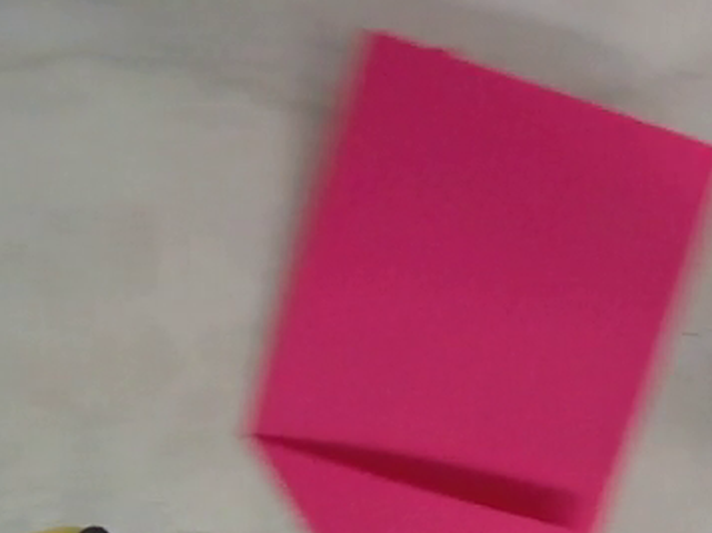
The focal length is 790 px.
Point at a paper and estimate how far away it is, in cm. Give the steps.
Position in the image: (493, 252)
Opposite edges: (277, 340), (616, 456)
Apparent size = sqrt((616 - 277)**2 + (456 - 340)**2) = 358 px
Actual size ~ 9.5 cm
Depth = focal length * actual size / apparent size = 790 * 9.5 / 358 = 21.0 cm
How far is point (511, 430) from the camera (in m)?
0.203
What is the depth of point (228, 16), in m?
0.186
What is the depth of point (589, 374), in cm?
20.6
